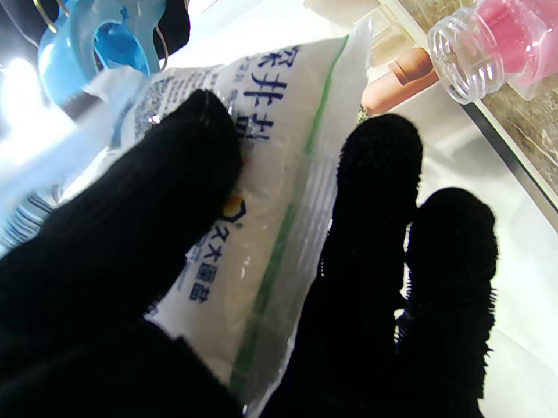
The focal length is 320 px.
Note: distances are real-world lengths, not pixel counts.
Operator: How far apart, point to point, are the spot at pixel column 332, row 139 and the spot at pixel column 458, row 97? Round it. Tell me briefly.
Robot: My estimate is 14 cm.
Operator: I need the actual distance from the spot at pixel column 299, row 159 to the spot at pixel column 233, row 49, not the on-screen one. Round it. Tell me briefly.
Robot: Somewhere around 99 cm.
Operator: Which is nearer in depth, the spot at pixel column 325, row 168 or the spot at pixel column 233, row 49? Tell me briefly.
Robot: The spot at pixel column 325, row 168 is closest.
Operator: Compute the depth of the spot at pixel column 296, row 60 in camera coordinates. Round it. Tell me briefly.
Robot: Depth: 9 cm.
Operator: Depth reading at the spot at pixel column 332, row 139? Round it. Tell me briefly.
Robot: Close to 9 cm.
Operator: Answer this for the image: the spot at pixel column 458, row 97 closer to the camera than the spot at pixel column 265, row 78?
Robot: no
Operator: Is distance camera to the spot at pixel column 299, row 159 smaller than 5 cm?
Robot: no
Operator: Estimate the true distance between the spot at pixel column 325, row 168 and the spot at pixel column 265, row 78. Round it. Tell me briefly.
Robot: Roughly 3 cm in a straight line.
